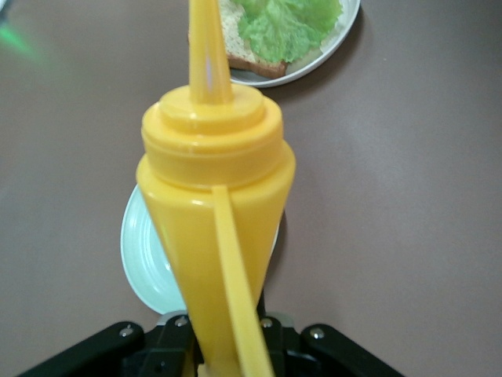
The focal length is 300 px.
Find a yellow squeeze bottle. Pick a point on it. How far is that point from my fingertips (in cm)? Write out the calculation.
Where the fingertips would meet: at (232, 300), depth ≈ 16.4 cm
Yellow squeeze bottle: at (215, 173), depth ≈ 9.1 cm
Ahead = object depth − fingertip depth = 9.1 − 16.4 = -7.3 cm
Right of the fingertips ≈ 0.0 cm
Down from the fingertips ≈ -6.5 cm
Straight-line distance = √(ahead² + right² + down²) = √((-7.3)² + 0.0² + (-6.5)²) = 9.8 cm
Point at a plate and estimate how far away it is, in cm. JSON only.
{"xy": [296, 70], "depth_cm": 34.4}
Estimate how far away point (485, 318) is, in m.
0.22
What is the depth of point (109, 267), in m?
0.38
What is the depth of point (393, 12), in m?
0.34
